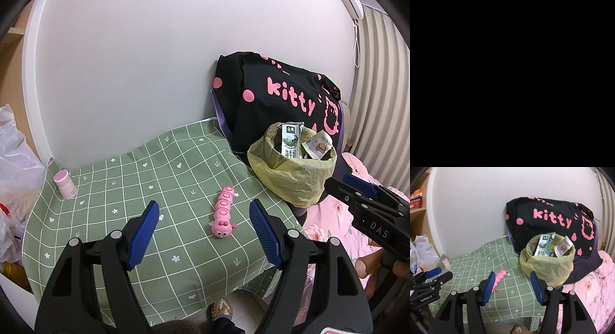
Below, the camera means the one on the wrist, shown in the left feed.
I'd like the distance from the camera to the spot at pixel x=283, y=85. 0.425 m
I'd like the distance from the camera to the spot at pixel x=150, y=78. 0.367 m
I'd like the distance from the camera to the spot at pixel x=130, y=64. 0.319 m
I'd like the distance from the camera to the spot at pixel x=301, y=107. 0.468 m
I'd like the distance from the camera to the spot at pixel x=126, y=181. 0.380 m
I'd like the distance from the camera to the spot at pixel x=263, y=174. 0.359 m
